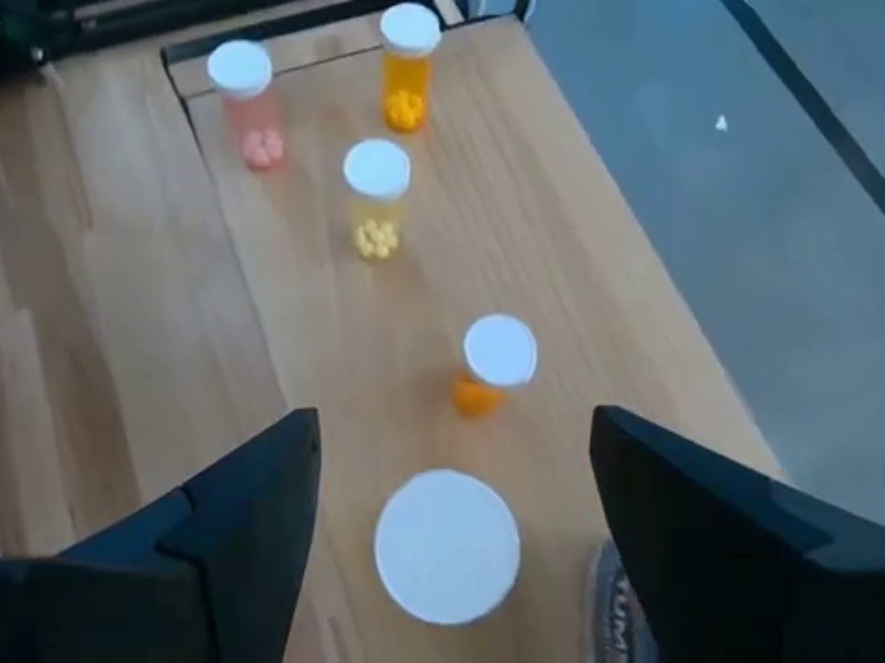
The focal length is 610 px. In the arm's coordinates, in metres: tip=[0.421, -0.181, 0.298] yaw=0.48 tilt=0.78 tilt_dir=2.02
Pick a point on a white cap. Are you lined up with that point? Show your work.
White cap: at (447, 538)
Going straight down, the gripper lands at: (430, 500)
Gap right in the image ≈ 0.005 m
Gap up in the image ≈ -0.012 m
Image right, in the arm's axes = (cos(yaw), sin(yaw)) = (cos(0.48), sin(0.48)) = (0.887, 0.462)
Image up, in the arm's axes = (-sin(yaw), cos(yaw)) = (-0.462, 0.887)
Move = gap right × image right + gap up × image up = 0.005 × (0.887, 0.462) + (-0.012) × (-0.462, 0.887) = (0.010, -0.008) m
Target = tip + move = (0.421, -0.181) + (0.010, -0.008) = (0.431, -0.189) m
Length of the move = √(0.010² + (-0.008)²) = 0.013 m
Lined up (within 0.02 m)? 0.013 < 0.02, so yes
